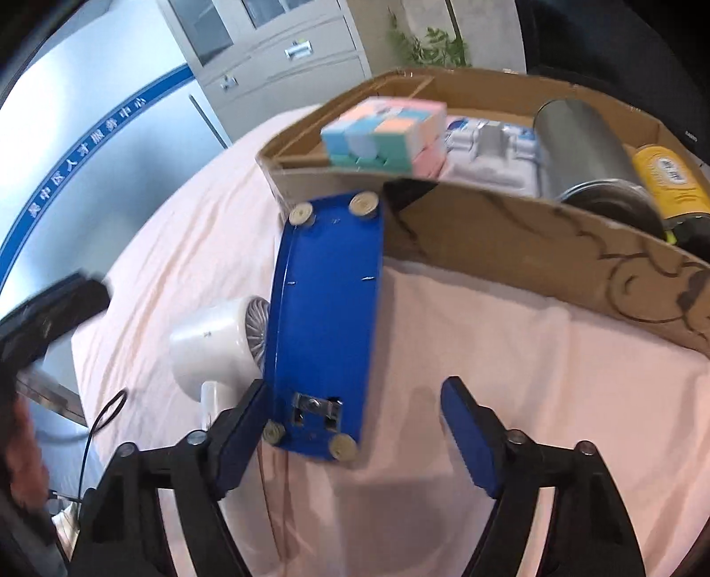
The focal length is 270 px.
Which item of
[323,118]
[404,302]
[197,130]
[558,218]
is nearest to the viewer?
[558,218]

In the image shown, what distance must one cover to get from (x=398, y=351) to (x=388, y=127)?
0.494ft

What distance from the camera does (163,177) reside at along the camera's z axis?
1.043 metres

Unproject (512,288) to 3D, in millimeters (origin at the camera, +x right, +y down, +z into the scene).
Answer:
(122, -15, 191)

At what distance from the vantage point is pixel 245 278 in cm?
28.5

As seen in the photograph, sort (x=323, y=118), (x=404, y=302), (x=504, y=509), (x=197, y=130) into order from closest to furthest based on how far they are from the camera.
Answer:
(x=504, y=509)
(x=404, y=302)
(x=323, y=118)
(x=197, y=130)

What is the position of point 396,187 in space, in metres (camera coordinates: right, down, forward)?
(0.024, -0.072, 0.152)

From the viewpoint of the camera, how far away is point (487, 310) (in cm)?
19.1

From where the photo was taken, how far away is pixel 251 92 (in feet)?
2.538

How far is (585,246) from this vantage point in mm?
115

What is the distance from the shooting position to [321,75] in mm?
644

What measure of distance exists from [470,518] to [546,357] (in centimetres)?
12.3

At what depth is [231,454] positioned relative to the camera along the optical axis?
70 millimetres

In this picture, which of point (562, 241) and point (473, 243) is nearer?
point (562, 241)

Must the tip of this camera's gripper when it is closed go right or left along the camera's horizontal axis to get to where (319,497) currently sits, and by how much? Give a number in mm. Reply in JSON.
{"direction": "left", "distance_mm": 28}

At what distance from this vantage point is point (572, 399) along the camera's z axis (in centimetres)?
13.9

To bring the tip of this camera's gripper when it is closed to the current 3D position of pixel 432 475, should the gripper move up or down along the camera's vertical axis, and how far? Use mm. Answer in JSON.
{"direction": "down", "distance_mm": 73}

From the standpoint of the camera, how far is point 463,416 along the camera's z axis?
0.091 metres

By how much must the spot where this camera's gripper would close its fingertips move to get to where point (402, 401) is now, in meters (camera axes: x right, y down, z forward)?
(0.030, 0.028, 0.051)

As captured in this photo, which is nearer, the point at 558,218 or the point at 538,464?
the point at 538,464

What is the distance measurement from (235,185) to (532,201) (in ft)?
1.527

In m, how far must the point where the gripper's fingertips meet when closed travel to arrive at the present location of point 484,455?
0.072

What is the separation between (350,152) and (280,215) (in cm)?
20.0

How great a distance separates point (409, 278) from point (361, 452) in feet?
0.460

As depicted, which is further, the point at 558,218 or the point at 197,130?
the point at 197,130

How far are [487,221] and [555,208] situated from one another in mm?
44

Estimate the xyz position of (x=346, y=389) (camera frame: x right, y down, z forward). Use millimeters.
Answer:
(-5, 41, 134)
